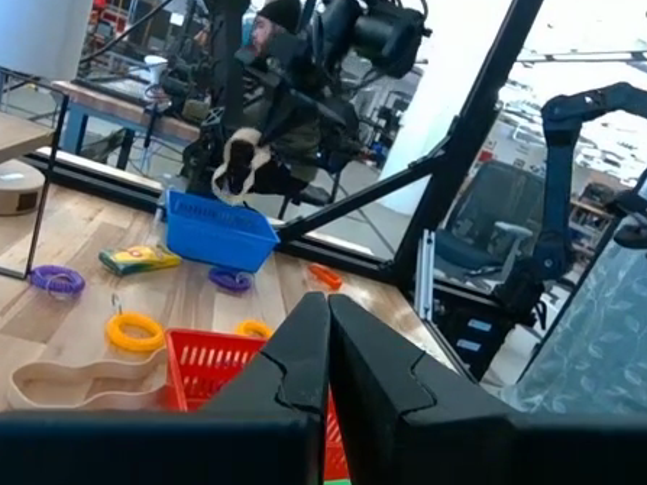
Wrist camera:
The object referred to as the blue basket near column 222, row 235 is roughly 14 cm long.
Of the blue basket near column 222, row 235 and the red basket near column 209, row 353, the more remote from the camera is the blue basket.
